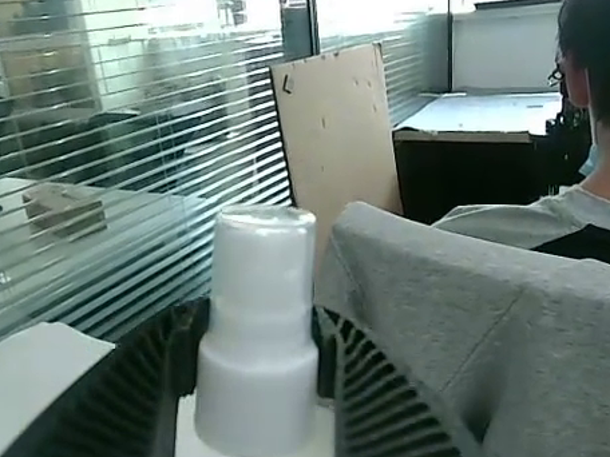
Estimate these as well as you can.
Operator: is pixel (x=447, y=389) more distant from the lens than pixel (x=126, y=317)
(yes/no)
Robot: No.
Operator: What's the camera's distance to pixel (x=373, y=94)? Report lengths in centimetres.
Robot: Its depth is about 155.5 cm.
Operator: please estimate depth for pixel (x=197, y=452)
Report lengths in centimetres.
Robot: Estimated at 57.0 cm.
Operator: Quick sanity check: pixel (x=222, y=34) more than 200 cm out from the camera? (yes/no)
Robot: No.
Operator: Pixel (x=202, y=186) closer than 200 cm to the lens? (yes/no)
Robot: Yes.
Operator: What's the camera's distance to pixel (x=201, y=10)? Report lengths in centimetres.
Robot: 110.5 cm, roughly.
